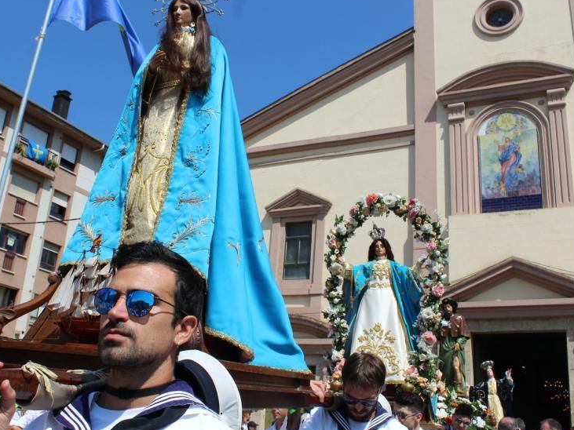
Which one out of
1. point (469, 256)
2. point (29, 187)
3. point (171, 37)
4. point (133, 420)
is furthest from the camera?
point (29, 187)

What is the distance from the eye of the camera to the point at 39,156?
2456 cm

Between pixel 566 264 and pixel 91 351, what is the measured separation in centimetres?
1183

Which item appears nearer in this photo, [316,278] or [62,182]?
[316,278]

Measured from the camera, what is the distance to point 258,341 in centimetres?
359

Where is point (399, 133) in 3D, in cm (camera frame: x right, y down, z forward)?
(271, -196, 1543)

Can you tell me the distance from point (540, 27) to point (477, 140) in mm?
3019

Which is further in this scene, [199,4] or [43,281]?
[43,281]

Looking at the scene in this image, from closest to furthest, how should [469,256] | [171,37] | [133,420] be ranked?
[133,420] < [171,37] < [469,256]

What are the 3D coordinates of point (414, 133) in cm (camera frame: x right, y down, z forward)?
(304, -196, 1527)

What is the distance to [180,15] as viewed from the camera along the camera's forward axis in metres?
4.25

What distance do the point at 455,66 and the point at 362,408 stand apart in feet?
44.3

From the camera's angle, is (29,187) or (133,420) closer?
(133,420)

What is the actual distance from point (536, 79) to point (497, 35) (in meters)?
1.67

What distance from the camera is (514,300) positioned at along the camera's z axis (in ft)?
41.6

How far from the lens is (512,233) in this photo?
522 inches

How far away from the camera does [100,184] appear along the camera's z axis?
4.04 m

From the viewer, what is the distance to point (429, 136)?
15.0m

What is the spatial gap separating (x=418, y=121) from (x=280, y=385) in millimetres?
13007

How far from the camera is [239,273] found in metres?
3.62

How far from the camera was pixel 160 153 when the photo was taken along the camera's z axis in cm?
402

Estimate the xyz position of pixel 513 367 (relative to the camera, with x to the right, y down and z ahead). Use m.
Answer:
(6.00, 4.06, 16.91)

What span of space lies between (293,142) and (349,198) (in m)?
2.36
